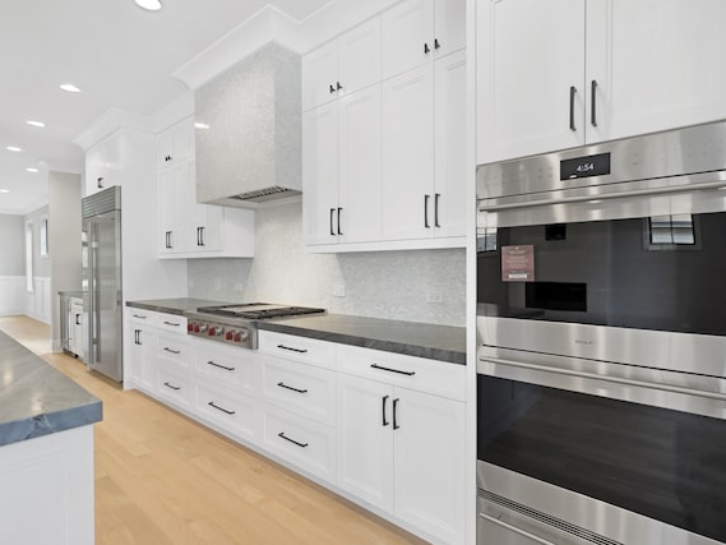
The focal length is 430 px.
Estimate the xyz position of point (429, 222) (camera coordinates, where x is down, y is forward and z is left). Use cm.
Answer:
(-26, 222, -34)

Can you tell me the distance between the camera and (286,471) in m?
2.63

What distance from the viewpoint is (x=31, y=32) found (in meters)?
2.79

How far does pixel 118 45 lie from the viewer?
2978mm

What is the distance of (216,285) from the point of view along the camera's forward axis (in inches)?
173

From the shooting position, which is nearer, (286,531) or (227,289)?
(286,531)

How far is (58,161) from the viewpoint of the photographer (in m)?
6.06

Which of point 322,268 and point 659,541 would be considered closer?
point 659,541

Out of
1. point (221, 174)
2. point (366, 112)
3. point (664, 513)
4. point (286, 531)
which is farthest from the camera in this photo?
point (221, 174)

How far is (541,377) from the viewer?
150cm

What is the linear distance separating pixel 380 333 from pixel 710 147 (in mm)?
1486

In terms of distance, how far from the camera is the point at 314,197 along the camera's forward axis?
111 inches

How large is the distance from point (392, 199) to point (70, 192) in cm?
644

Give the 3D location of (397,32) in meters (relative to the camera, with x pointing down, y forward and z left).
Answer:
(-1.30, 2.34, -0.19)

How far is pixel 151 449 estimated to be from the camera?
298 centimetres

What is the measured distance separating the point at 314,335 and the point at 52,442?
1479 mm

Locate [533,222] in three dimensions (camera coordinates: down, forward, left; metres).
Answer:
(-0.17, 1.51, -0.60)

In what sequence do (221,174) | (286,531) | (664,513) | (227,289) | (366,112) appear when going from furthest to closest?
(227,289)
(221,174)
(366,112)
(286,531)
(664,513)

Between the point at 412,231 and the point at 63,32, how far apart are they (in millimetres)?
2680

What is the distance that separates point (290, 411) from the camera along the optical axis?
2516 mm

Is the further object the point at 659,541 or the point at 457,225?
the point at 457,225

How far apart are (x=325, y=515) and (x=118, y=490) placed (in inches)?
48.5

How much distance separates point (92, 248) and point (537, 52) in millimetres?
4925
